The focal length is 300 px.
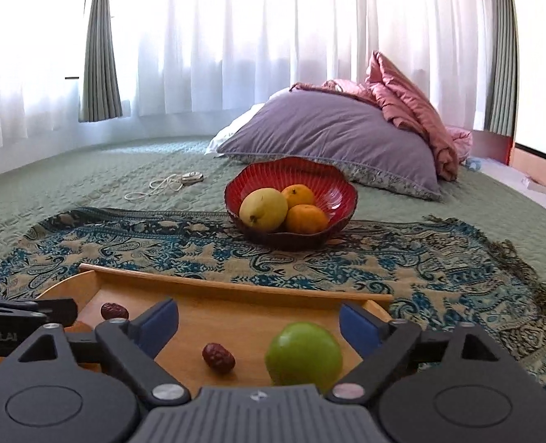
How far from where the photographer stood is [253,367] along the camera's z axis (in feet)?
0.783

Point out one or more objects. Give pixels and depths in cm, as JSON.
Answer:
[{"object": "wrinkled red date", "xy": [218, 357], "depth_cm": 23.0}, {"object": "tray", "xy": [230, 286], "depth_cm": 31.9}, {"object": "red bowl", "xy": [338, 197], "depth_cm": 50.5}, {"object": "green apple", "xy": [303, 358], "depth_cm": 19.7}]

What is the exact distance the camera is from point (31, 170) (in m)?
0.990

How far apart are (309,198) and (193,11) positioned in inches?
54.64

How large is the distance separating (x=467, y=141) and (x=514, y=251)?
85.5cm

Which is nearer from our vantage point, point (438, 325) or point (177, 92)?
point (438, 325)

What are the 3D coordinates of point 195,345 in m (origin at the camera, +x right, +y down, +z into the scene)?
(-0.070, 0.113, 0.258)

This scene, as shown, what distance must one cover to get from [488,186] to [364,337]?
1.015 m

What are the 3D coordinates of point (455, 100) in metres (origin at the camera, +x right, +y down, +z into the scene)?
(0.954, -0.632, 1.318)

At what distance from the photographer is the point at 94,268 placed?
332 millimetres

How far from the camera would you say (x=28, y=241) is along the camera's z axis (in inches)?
16.48

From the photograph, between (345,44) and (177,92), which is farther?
(177,92)

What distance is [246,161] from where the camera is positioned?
94.3cm

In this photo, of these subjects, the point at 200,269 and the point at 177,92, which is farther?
the point at 177,92

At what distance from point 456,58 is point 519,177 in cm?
70.0

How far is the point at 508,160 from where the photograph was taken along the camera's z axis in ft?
4.480

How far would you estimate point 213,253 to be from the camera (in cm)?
41.4

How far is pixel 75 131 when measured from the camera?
4.549 ft
